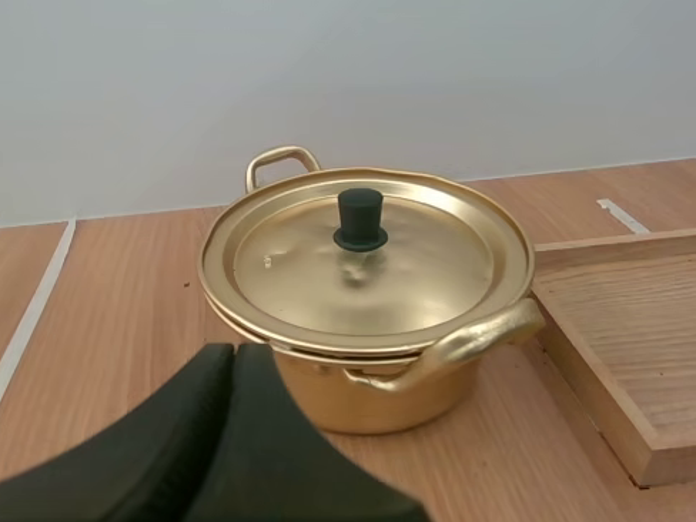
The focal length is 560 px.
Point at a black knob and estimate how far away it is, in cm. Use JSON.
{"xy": [361, 234], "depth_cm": 27.5}
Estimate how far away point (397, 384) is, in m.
0.22
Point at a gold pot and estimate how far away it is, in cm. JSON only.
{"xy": [377, 277], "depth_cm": 26.0}
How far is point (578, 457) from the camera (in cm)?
25.5
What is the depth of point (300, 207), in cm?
33.4
